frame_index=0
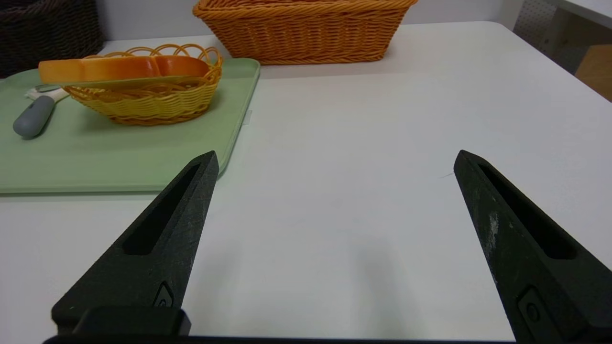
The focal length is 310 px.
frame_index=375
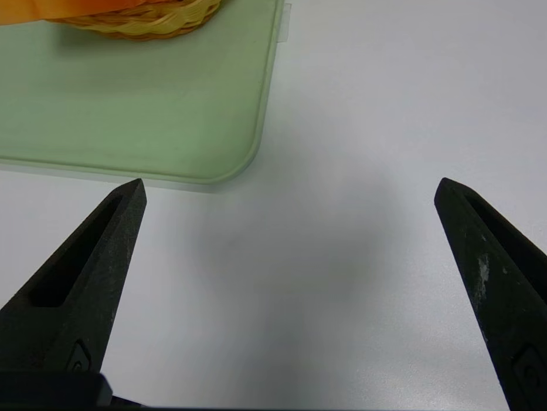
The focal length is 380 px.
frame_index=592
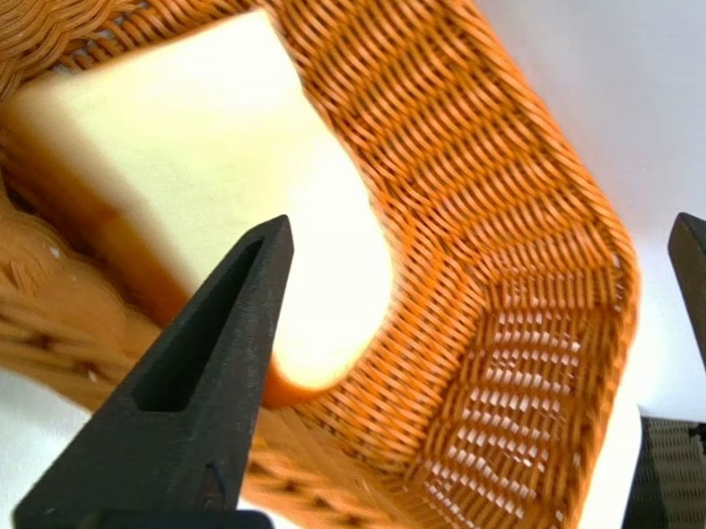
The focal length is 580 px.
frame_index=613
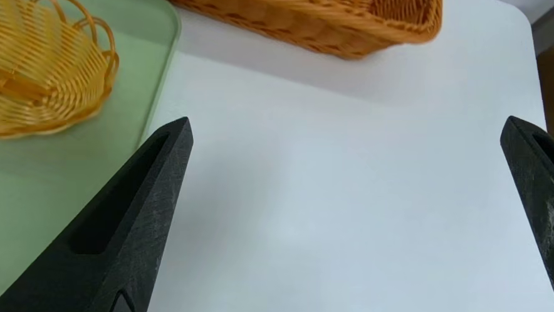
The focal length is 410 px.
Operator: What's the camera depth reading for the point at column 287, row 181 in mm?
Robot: 337 mm.
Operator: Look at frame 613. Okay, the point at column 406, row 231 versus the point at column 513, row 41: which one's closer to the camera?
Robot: The point at column 406, row 231.
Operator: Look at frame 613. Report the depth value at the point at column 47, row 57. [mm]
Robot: 315 mm.
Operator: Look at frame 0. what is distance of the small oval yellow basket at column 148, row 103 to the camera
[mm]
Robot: 312 mm.
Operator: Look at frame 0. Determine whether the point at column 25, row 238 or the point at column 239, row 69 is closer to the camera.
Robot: The point at column 25, row 238.
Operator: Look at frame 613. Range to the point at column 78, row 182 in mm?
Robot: 301 mm.
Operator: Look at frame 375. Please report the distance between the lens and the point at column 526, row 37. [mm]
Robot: 231 mm.
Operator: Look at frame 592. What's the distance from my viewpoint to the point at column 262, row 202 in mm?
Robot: 228 mm.
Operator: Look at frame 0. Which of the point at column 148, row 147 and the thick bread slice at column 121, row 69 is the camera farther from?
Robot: The point at column 148, row 147.
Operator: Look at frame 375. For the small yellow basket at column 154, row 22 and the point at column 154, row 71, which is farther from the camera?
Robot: The point at column 154, row 71.
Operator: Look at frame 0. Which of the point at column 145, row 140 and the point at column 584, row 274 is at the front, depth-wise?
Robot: The point at column 584, row 274.
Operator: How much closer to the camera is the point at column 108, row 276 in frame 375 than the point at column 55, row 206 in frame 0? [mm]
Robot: 173 mm.
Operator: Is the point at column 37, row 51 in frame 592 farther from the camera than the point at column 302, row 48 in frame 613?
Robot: No.
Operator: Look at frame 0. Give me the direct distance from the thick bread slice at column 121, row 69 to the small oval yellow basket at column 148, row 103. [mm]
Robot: 42 mm.
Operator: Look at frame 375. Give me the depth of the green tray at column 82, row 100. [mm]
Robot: 290 mm.
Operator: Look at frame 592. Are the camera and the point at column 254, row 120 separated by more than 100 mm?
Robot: Yes.
